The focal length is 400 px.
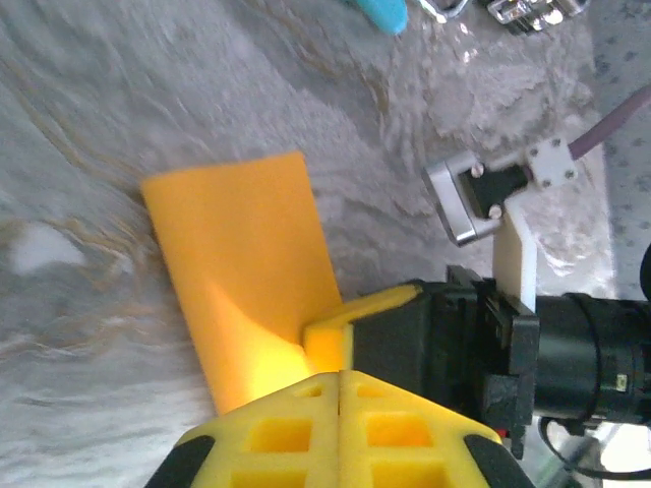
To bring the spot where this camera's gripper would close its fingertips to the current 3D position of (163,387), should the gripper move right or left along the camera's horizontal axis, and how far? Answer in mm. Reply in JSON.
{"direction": "left", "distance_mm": 73}

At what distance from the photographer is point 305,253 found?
0.21 metres

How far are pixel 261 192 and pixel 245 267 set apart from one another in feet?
0.12

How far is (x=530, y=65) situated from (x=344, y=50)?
0.24 metres

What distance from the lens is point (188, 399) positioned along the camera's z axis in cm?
17.7

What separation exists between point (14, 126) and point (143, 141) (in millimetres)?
43

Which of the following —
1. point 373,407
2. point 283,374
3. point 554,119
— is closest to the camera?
point 373,407

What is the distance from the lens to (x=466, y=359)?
178 mm

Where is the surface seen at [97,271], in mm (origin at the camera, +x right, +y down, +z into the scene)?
(-92, 11, 155)

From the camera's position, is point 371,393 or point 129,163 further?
point 129,163

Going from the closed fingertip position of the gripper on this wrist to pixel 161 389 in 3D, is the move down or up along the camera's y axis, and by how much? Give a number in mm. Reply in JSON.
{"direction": "down", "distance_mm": 27}

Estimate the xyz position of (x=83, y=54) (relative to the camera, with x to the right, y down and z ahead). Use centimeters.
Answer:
(-9.6, -7.4, 15.4)

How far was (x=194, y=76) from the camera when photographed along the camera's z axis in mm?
181

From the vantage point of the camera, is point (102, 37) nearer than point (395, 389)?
No

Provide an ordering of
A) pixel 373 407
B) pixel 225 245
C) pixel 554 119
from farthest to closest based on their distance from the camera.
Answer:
pixel 554 119, pixel 225 245, pixel 373 407

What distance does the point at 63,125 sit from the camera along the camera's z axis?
150mm

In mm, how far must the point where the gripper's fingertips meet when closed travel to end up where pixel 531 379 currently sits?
93

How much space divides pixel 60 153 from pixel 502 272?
191 millimetres

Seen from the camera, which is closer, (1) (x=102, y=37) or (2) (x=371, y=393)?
(2) (x=371, y=393)

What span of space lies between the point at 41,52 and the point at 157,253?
8.5cm

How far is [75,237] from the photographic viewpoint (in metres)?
0.15

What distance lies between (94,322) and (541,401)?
189 millimetres

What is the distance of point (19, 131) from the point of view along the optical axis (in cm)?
14.1

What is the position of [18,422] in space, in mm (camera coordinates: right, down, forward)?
(-110, 63, 140)

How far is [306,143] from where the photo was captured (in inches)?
8.62

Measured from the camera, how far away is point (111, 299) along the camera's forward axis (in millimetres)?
158

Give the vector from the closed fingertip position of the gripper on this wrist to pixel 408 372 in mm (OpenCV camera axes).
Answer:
(34, 23, 86)
